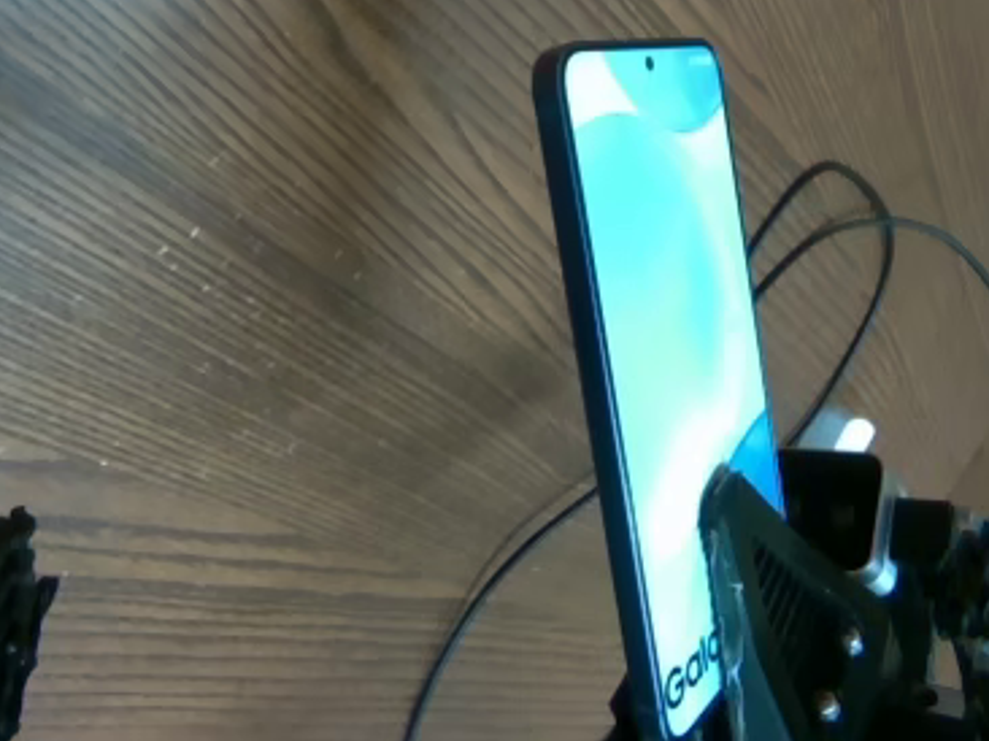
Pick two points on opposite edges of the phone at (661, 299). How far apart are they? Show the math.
True size: about 14.9 cm
Opposite edges: (620, 44), (721, 664)
Size in pixels = sqrt((721 - 620)^2 + (664 - 44)^2) = 628 px
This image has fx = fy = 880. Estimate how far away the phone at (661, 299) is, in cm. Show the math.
Distance = focal length * true size / size in pixels = 880 * 14.9 / 628 = 20.9 cm
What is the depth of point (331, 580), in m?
0.37
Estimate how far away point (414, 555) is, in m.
0.40
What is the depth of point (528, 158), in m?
0.34
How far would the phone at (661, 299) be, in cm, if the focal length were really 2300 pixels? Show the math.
Distance = focal length * true size / size in pixels = 2300 * 14.9 / 628 = 54.6 cm
